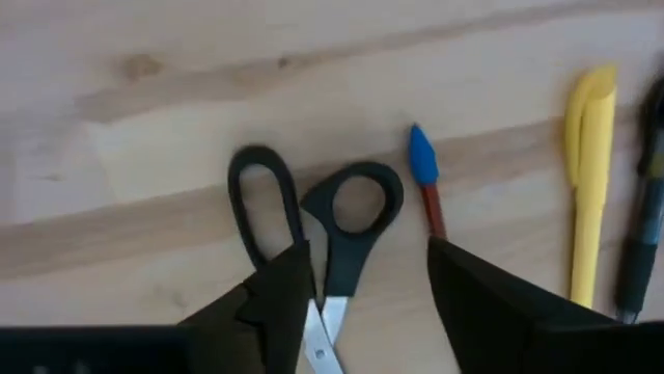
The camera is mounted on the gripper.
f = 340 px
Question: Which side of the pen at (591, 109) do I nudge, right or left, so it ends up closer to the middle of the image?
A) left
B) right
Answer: B

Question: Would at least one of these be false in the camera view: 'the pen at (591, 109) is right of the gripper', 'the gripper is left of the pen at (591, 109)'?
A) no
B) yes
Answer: A

